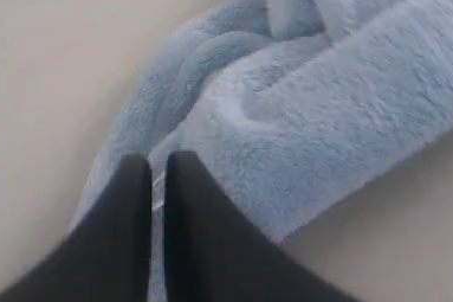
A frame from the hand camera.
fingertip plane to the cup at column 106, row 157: Cup not visible
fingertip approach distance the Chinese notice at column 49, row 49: Chinese notice not visible
